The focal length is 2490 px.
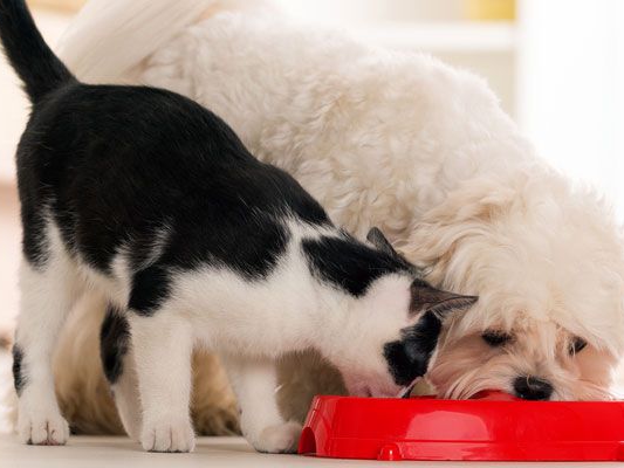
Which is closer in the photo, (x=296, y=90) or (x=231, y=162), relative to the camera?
(x=231, y=162)

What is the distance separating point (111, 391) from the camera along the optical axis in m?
5.38

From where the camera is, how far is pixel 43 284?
4841 mm

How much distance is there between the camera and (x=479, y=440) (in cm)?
419

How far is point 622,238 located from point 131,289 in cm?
100

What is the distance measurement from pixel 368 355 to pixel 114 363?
1080 mm

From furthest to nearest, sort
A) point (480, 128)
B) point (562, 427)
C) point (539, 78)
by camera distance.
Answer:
point (539, 78), point (480, 128), point (562, 427)

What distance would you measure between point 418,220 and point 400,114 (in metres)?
0.31

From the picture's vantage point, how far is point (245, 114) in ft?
18.0

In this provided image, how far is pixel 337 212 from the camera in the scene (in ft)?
16.7

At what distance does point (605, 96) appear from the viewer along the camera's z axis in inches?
517

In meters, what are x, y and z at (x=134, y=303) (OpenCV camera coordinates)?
(-0.31, 0.12, 4.35)

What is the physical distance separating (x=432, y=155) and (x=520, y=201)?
0.35 metres

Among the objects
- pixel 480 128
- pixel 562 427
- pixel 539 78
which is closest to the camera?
pixel 562 427

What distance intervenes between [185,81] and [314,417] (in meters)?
1.49

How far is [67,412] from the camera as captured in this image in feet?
19.1

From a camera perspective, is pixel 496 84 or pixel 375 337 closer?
pixel 375 337

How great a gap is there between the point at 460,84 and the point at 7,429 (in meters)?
1.34

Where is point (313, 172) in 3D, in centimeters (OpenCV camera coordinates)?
(0, -13, 518)

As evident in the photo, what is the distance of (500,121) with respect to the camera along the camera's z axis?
17.0 feet

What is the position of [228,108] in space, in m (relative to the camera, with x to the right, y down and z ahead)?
(-0.18, -0.28, 5.53)

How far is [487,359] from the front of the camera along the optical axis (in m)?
4.70

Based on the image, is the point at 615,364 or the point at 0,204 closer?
the point at 615,364
